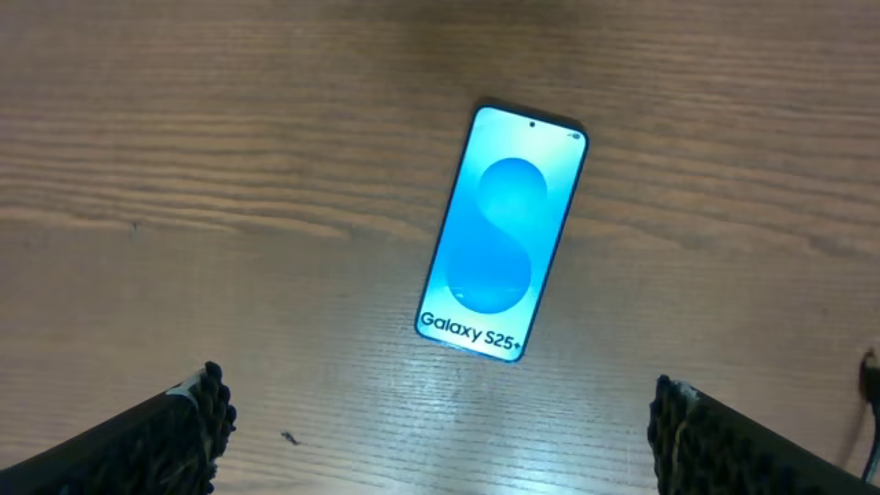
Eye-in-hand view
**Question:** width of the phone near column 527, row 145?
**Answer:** 74 millimeters

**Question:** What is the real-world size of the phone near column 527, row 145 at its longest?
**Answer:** 162 millimeters

